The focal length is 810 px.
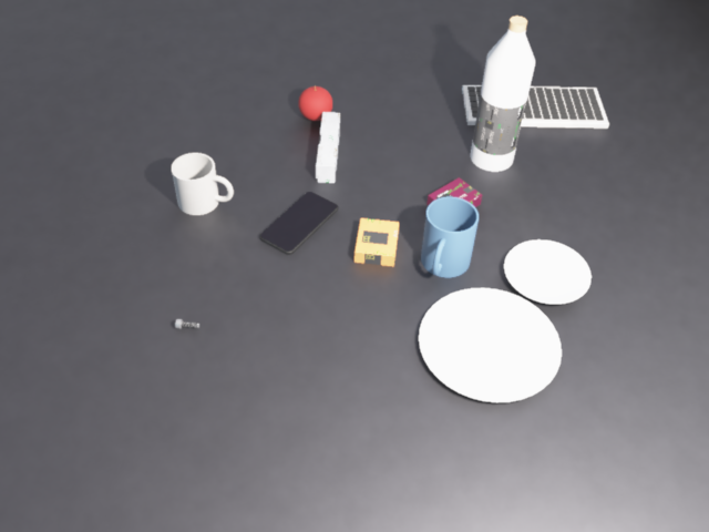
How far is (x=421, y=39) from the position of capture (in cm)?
194.4

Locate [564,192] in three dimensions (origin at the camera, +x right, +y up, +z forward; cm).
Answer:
(41.3, 14.5, 158.7)

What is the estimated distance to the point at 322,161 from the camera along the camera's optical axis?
1.564 meters

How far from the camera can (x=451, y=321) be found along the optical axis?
1.350m

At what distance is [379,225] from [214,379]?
419 millimetres

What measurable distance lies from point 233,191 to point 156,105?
0.328 meters

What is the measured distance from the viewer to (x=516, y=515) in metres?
1.129

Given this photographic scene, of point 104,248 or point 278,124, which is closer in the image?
point 104,248

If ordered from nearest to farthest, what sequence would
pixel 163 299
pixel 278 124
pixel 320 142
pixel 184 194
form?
pixel 163 299, pixel 184 194, pixel 320 142, pixel 278 124

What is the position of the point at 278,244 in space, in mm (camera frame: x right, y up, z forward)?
(-137, 39, 1459)

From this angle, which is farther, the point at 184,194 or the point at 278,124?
the point at 278,124

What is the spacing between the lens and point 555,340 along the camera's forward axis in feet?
4.328

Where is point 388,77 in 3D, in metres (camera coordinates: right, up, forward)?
(0.077, 0.430, 1.835)

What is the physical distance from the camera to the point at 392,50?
6.262 feet

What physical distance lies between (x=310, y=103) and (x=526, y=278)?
0.587 metres

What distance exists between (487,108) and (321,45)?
21.84 inches

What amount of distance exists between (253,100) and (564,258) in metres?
0.760

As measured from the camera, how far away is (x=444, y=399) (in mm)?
1255

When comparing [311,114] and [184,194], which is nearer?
[184,194]

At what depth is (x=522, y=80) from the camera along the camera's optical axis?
146.9 cm

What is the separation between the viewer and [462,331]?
134.1 cm

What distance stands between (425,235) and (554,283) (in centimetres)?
24.4

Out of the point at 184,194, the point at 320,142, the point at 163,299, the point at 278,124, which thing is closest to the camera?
the point at 163,299
